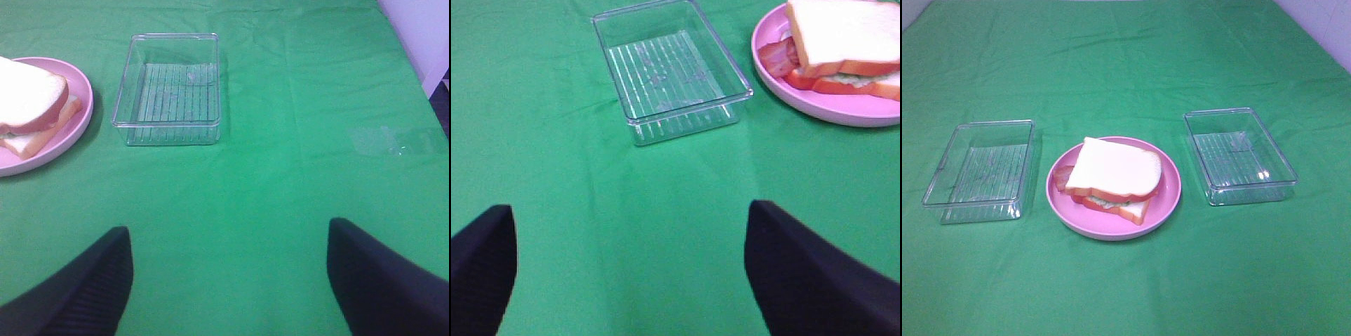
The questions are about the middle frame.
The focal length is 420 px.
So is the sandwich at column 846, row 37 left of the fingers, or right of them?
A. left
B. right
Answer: B. right
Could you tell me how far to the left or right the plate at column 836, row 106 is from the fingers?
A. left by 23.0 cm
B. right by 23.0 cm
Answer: B. right by 23.0 cm
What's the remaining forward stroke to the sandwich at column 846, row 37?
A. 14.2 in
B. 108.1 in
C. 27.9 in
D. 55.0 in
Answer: A. 14.2 in
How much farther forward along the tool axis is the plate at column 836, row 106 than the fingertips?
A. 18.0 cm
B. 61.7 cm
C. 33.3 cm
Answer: C. 33.3 cm
